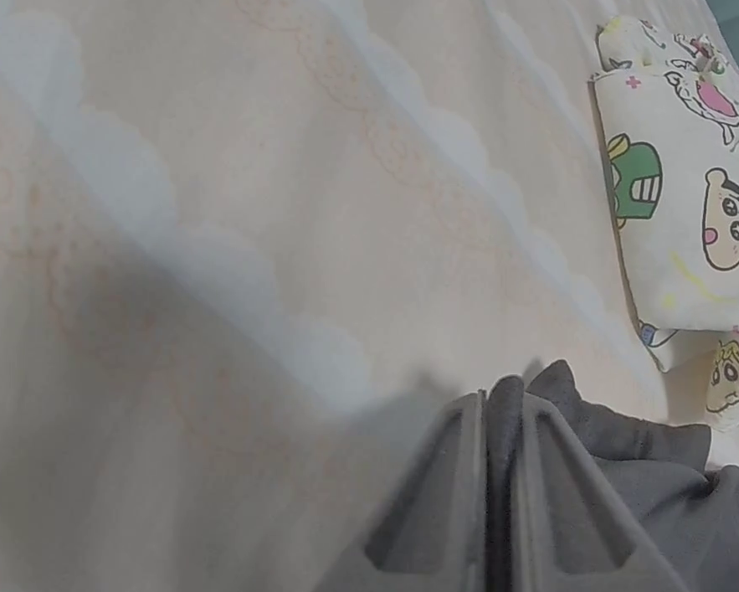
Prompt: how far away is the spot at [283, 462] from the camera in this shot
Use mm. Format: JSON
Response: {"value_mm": 92}

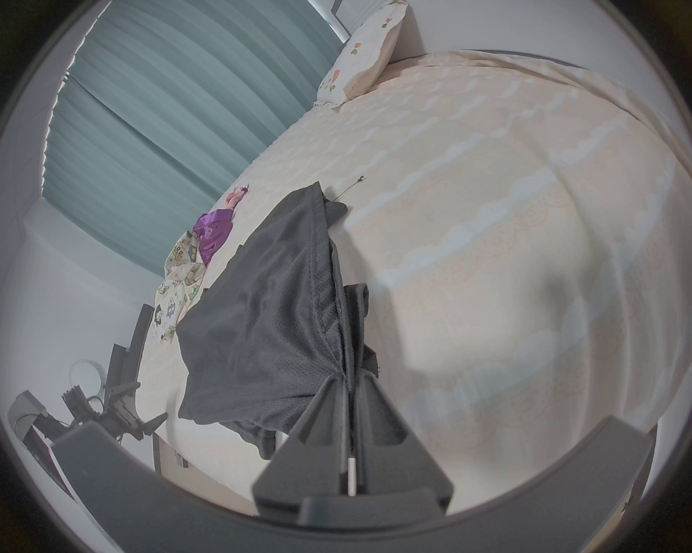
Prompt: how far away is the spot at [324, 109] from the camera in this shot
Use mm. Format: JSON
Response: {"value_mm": 546}

